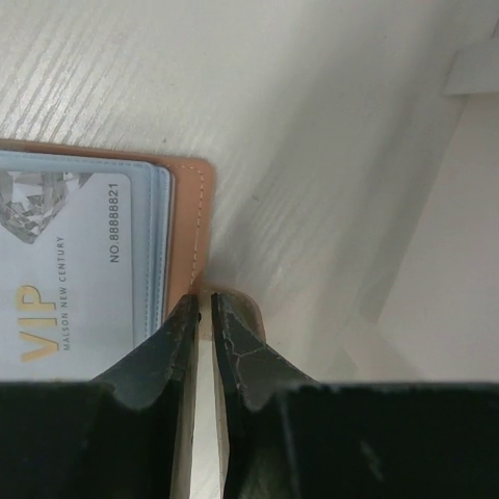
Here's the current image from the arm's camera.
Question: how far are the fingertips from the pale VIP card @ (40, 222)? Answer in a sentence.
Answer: It measures 5.8 cm.

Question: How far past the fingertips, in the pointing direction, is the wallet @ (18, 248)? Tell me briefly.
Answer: The wallet @ (18, 248): 0.8 cm.

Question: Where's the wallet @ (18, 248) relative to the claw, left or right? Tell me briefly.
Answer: My answer: left.

